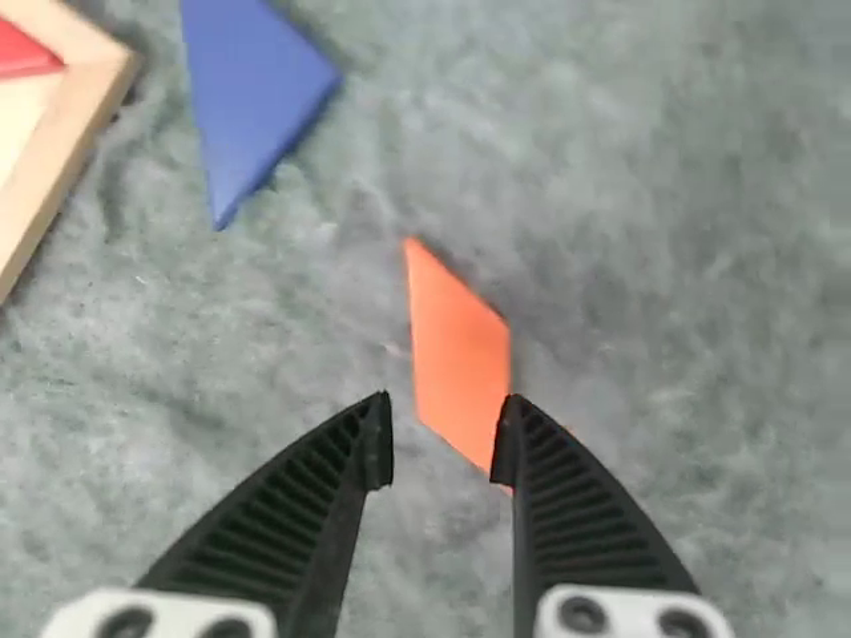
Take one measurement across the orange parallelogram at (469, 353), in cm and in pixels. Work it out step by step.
Real size: about 2.6 cm
Edges: (413, 358), (511, 350)
Size in pixels = sqrt((511 - 413)^2 + (358 - 350)^2) = 98 px
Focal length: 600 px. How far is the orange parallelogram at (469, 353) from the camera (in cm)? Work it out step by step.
Depth = focal length * real size / size in pixels = 600 * 2.6 / 98 = 15.9 cm
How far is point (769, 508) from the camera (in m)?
0.183
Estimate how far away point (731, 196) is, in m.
0.161
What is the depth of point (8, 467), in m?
0.164
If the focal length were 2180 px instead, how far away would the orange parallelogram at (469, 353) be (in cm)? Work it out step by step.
Depth = focal length * real size / size in pixels = 2180 * 2.6 / 98 = 57.8 cm
